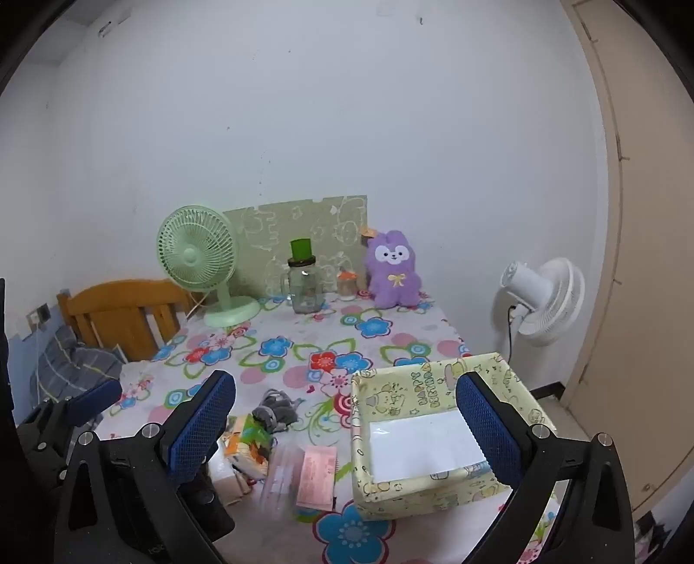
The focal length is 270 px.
Suppose you trimmed away the left half of the picture. Would most of the white fan located at (550, 294) remain?
yes

Suppose the green desk fan located at (196, 245) was accidentally set down in the pink packet located at (316, 482)'s spot. To return it, should it go left or right in this view?
left

Working up from the photo's lower edge, would the pink packet located at (316, 482) be met sooner than the purple plush bunny?
yes

Suppose the pink packet located at (316, 482) and the purple plush bunny traded containers that were each made to measure. Which would end up with spare room, the purple plush bunny or the pink packet located at (316, 482)?
the pink packet

Working right-to-left across the frame, which of the white fan located at (550, 294) and the purple plush bunny gets handled last, the white fan located at (550, 294) or the purple plush bunny?
the purple plush bunny

Suppose the purple plush bunny got nudged directly away from the green desk fan located at (196, 245). Would it move to the right or left in the image?
right

